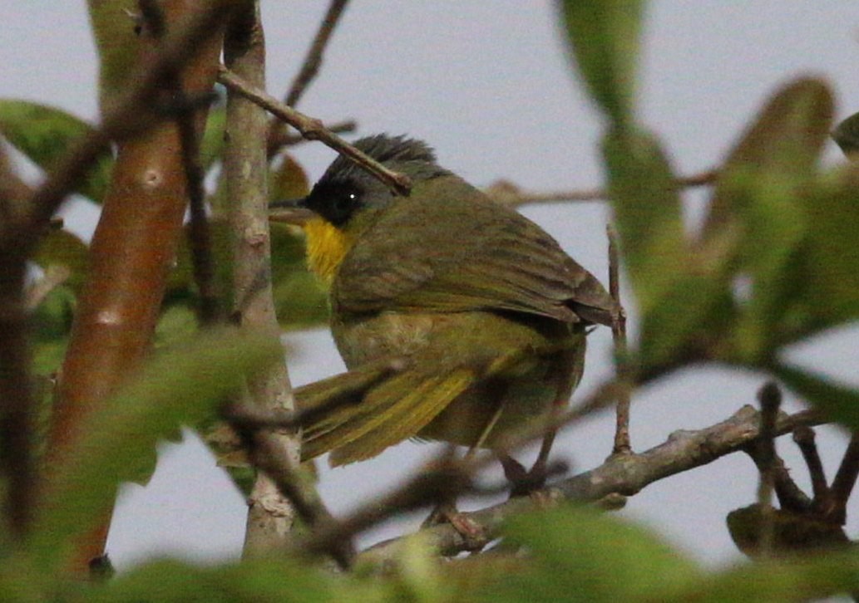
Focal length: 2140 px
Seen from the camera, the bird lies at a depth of 16.9 in.
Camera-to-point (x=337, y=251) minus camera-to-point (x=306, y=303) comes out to 6.6 in.
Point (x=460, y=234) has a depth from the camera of 18.4 in.
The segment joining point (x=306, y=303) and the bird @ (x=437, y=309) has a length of 3.7 in.
